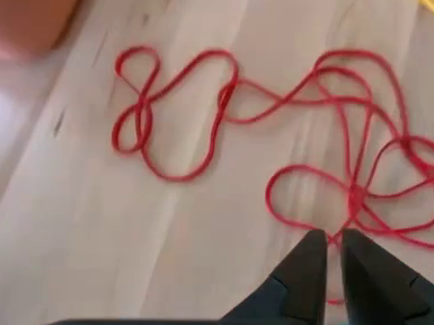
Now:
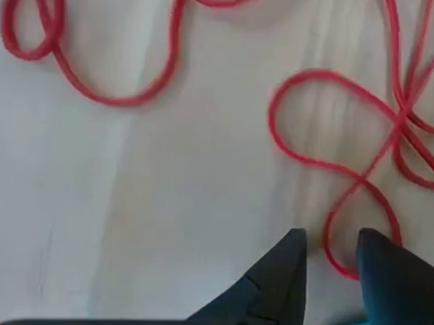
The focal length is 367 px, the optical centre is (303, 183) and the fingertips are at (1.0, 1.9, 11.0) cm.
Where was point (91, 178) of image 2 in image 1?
[152, 228]
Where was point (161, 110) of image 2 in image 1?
[201, 185]
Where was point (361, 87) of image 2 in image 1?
[327, 174]
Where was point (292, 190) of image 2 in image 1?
[280, 243]
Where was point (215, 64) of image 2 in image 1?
[236, 158]
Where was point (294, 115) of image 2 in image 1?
[283, 193]
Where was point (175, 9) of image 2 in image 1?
[214, 125]
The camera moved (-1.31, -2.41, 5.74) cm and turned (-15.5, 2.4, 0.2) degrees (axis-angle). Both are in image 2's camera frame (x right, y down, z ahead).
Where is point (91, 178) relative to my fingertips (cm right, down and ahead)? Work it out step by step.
Match in image 1: (152, 228)
Lens distortion: small
Corrected for the turn = (152, 228) rotated by (15.5, -2.4, -0.2) degrees = (133, 129)
Disparity in y = 129 - 178 = -49 px
Pixels from centre = 129 - 183 = -54 px
Depth = (focal length × move down - pixels from centre × move ahead) / disparity = (367 × (-2.41) - (-54) × 5.74) / (-49) = (-884.47 - (-309.96)) / (-49) = -574.51 / (-49) = 11.7 cm
Right of the camera = (x - centre x) × depth / focal length = (91 - 303) × 11.7 / 367 = -6.8 cm
Down from the camera = (y - centre y) × depth / focal length = (178 - 183) × 11.7 / 367 = -0.2 cm
Offset = (right, down, depth) - fingertips = (-6.8, -0.2, 11.7) - (1.0, 1.9, 11.0) = (-7.8, -2.1, 0.7) cm
Between the fingers? no
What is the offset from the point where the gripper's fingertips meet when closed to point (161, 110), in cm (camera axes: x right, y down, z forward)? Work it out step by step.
Match in image 1: (201, 185)
Lens distortion: small
Corrected for the turn = (201, 185) rotated by (15.5, -2.4, -0.2) degrees = (180, 83)
Disparity in y = 83 - 110 = -27 px
Pixels from centre = 83 - 183 = -100 px
Depth = (focal length × move down - pixels from centre × move ahead) / disparity = (367 × (-2.41) - (-100) × 5.74) / (-27) = (-884.47 - (-574)) / (-27) = -310.47 / (-27) = 11.5 cm
Right of the camera = (x - centre x) × depth / focal length = (161 - 303) × 11.5 / 367 = -4.4 cm
Down from the camera = (y - centre y) × depth / focal length = (110 - 183) × 11.5 / 367 = -2.3 cm
Offset = (right, down, depth) - fingertips = (-4.4, -2.3, 11.5) - (1.0, 1.9, 11.0) = (-5.4, -4.2, 0.5) cm
Between the fingers? no
